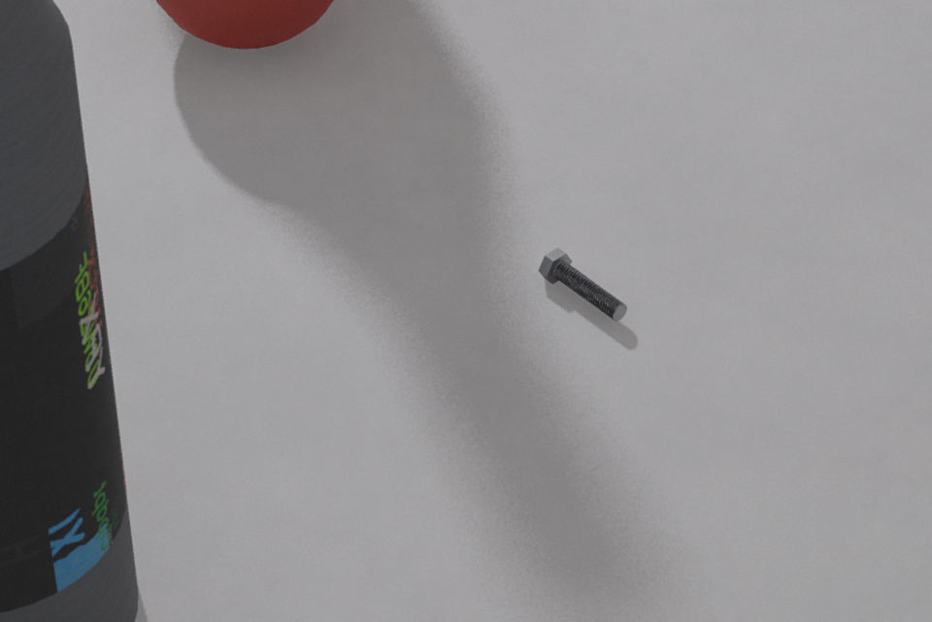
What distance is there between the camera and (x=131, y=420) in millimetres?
799

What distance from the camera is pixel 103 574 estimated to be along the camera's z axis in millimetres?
711

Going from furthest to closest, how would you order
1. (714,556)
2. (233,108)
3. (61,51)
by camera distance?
(233,108) > (714,556) > (61,51)

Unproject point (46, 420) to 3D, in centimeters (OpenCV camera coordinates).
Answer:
(-10.0, 2.6, 66.0)

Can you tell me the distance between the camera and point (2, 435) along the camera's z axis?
0.654 metres

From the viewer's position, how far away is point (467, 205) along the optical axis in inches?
34.19

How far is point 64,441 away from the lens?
66.9 centimetres

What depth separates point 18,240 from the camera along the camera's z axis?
621mm

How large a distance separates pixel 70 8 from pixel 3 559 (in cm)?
31.1

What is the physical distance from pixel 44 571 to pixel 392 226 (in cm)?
21.0

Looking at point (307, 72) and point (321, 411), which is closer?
point (321, 411)

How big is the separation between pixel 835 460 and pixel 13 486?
24.6 cm

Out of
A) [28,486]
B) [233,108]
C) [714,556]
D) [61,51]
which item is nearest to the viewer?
[61,51]

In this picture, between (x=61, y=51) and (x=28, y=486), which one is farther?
(x=28, y=486)

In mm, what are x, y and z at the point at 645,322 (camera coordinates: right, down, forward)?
(54, 3, 829)

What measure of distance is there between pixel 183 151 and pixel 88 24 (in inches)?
3.01

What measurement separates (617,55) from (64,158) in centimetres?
33.6

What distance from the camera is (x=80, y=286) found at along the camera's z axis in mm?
650

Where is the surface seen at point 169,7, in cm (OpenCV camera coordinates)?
(-9.7, -9.9, 90.4)

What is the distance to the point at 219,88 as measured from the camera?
91.2 centimetres

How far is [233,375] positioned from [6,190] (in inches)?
8.28

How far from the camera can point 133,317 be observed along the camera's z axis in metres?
0.831
